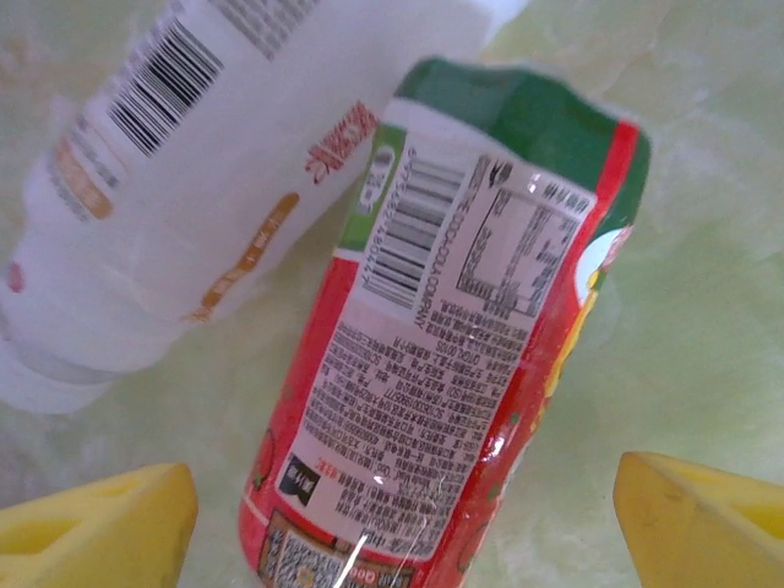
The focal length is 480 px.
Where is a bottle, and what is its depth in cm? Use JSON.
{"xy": [491, 219], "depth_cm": 8.6}
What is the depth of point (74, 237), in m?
0.118
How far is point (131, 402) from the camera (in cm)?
19.4
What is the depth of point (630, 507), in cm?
8.8
